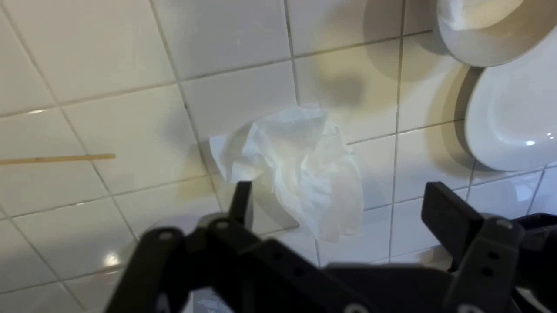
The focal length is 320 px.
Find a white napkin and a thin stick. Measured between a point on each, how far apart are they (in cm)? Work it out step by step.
White napkin: at (300, 169), depth ≈ 34.9 cm
Thin stick: at (61, 159), depth ≈ 32.5 cm
Difference in the image plane ≈ 24.5 cm
Depth difference = 34.9 - 32.5 = 2.4 cm
Straight-line distance = √(difference in the image plane² + depth difference²) = √(24.5² + 2.4²) = 24.6 cm
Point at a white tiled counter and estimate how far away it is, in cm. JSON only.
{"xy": [109, 57], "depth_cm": 28.1}
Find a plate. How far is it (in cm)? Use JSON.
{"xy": [517, 118], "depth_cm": 38.2}
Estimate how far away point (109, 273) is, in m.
0.42
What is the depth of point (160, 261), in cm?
9.5
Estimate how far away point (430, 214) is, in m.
0.15
